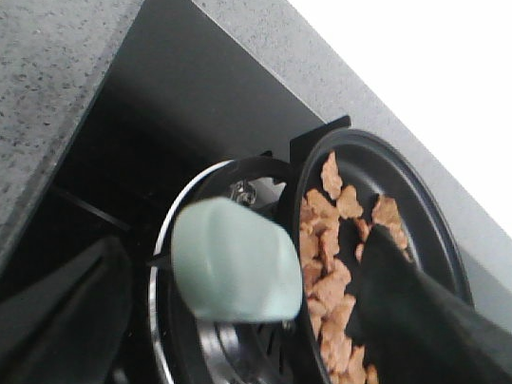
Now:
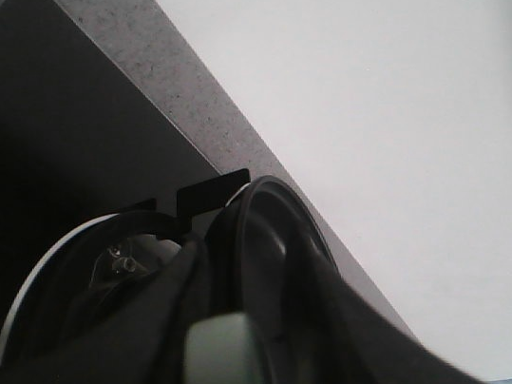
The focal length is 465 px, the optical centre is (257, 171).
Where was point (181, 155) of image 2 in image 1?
[295, 113]
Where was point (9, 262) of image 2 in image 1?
[161, 191]
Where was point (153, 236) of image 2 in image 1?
[270, 179]
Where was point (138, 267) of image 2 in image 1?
[256, 201]
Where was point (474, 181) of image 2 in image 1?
out of view
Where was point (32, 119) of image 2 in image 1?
[171, 87]
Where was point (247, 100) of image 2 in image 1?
[360, 59]
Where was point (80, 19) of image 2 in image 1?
[203, 4]
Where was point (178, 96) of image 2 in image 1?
[290, 61]
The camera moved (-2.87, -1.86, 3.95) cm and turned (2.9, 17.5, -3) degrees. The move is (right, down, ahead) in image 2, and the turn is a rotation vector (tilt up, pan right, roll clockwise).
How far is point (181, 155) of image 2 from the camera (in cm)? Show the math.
Same point in image 1: (295, 113)
Lens distortion: small
With the camera's turn undone = (295, 113) rotated by (-2.9, -17.5, 3) degrees = (154, 134)
Disparity in x = 154 − 181 = -27 px
Pixels from centre = 154 − 257 = -103 px
Depth = (focal length × move right − pixels from centre × move ahead) ÷ disparity = (465 × (-2.87) − (-103) × 3.95) ÷ (-27) = (-1334.55 − (-406.85)) ÷ (-27) = -927.7 ÷ (-27) = 34.4 cm
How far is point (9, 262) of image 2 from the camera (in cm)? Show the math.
Same point in image 1: (161, 191)
Lens distortion: small
With the camera's turn undone = (161, 191) rotated by (-2.9, -17.5, 3) degrees = (-5, 209)
Disparity in y = 209 − 262 = -53 px
Pixels from centre = 209 − 171 = 38 px
Depth = (focal length × move down − pixels from centre × move ahead) ÷ disparity = (465 × (-1.86) − 38 × 3.95) ÷ (-53) = (-864.9 − 150.1) ÷ (-53) = -1015 ÷ (-53) = 19.2 cm
